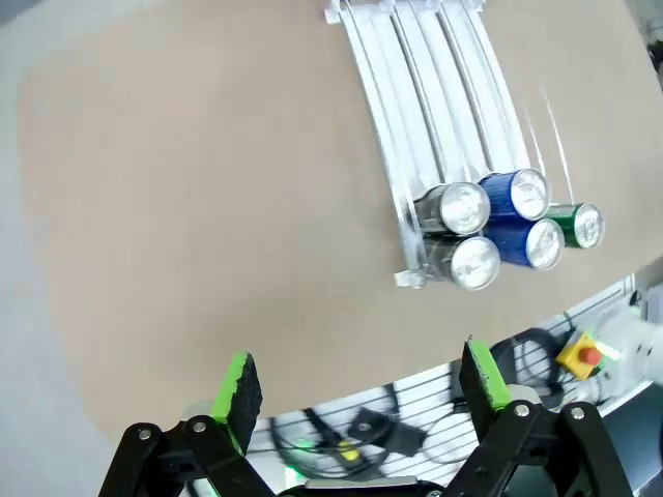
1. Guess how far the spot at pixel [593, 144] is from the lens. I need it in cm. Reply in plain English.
From the viewpoint of this photo, the spot at pixel [593, 144] is 49.8 cm away.
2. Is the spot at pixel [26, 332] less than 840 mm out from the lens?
yep
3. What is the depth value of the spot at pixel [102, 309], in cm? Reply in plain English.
Relative to the camera, the spot at pixel [102, 309] sits at a depth of 42.9 cm.
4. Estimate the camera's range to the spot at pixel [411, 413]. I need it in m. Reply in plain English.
The camera sees the spot at pixel [411, 413] at a depth of 0.647 m.
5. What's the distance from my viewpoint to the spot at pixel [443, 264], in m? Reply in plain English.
Looking through the camera, the spot at pixel [443, 264] is about 0.367 m away.
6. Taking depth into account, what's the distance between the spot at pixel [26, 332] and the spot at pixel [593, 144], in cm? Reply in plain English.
In the real scene, the spot at pixel [26, 332] and the spot at pixel [593, 144] are separated by 104.4 cm, point to point.
